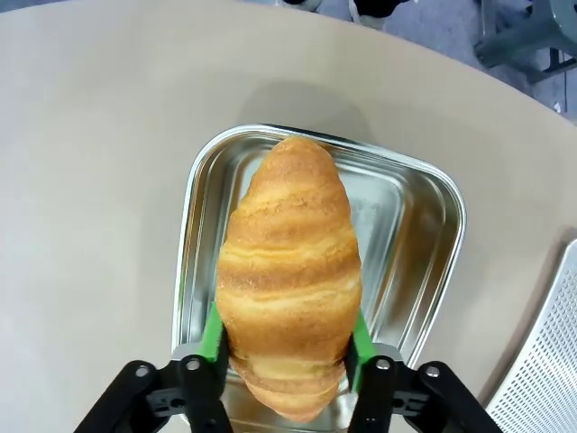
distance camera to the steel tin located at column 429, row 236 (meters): 0.165
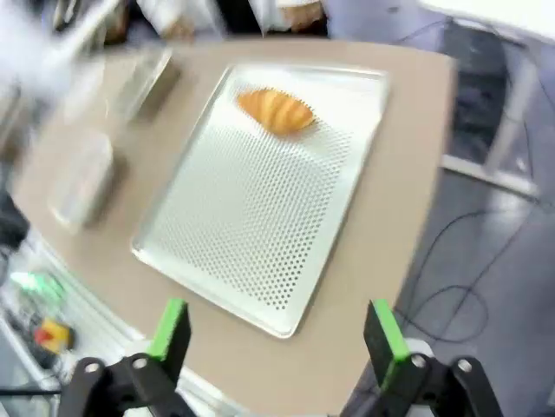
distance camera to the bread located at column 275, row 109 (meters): 0.441
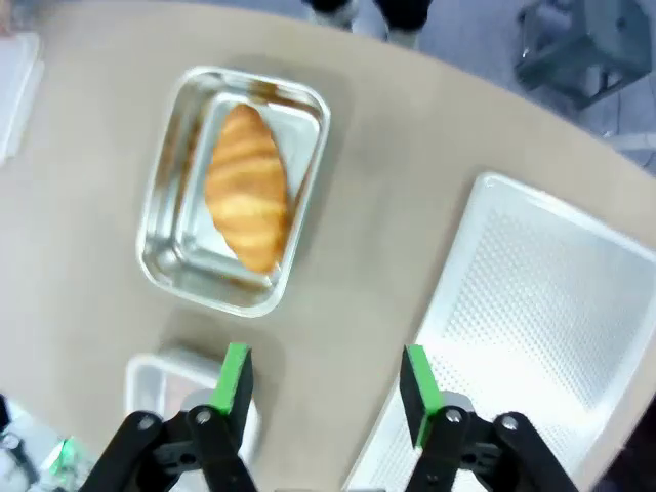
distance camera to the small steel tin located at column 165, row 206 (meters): 0.301
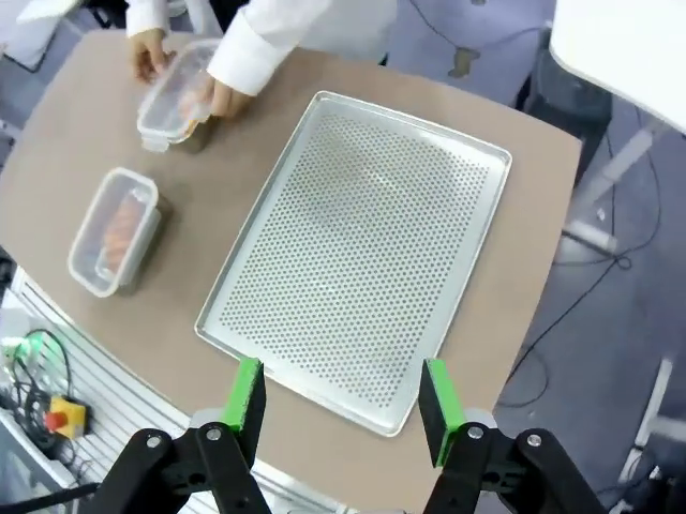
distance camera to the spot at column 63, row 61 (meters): 2.206
